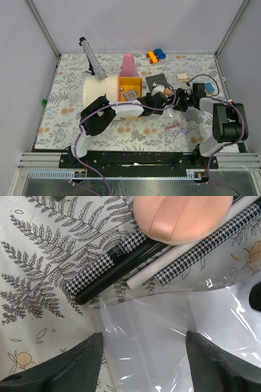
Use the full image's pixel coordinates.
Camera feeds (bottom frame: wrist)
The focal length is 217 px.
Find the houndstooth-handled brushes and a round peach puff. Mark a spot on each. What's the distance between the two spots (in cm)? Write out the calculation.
Houndstooth-handled brushes: at (95, 271), depth ≈ 14.1 cm
Round peach puff: at (180, 209), depth ≈ 12.2 cm
Difference in the image plane ≈ 6.1 cm
Depth difference = 14.1 − 12.2 = 1.9 cm
Distance = √(difference in the image plane² + depth difference²) = √(6.1² + 1.9²) = 6.4 cm
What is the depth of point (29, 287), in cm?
14.5
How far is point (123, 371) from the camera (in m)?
0.15
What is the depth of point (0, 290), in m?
0.14
